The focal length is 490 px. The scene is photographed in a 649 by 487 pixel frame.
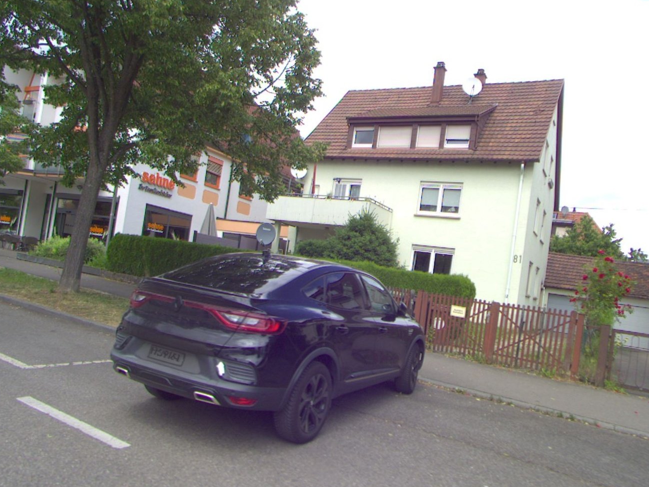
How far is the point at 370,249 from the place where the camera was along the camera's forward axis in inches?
706

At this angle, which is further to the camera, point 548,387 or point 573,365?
point 573,365

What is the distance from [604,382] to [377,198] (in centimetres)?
1572

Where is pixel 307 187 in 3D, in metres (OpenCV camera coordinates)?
(-0.79, -2.69, 25.06)

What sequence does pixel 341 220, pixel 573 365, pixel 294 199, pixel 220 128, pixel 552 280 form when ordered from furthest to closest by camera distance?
pixel 552 280 → pixel 294 199 → pixel 341 220 → pixel 220 128 → pixel 573 365

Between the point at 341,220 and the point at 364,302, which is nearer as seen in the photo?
the point at 364,302

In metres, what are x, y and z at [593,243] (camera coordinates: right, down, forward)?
(18.06, -0.06, 31.80)

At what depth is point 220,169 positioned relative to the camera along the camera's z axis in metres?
28.6

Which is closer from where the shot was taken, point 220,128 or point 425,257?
point 220,128

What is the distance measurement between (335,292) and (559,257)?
91.2ft

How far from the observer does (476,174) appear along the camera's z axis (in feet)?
68.0

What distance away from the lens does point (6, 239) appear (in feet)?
84.7

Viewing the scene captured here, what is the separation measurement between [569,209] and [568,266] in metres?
21.0

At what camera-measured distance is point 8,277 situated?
13696 millimetres

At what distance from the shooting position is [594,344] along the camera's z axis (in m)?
9.70

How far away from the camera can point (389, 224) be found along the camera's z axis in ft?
72.9

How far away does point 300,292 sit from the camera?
13.8 feet

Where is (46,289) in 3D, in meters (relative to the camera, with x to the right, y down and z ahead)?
(-5.95, 0.97, 11.05)

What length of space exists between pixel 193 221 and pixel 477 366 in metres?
21.0

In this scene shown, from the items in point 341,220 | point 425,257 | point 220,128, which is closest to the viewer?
point 220,128

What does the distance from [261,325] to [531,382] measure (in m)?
6.03

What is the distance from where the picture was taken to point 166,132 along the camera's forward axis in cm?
978

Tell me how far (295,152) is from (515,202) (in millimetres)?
11015
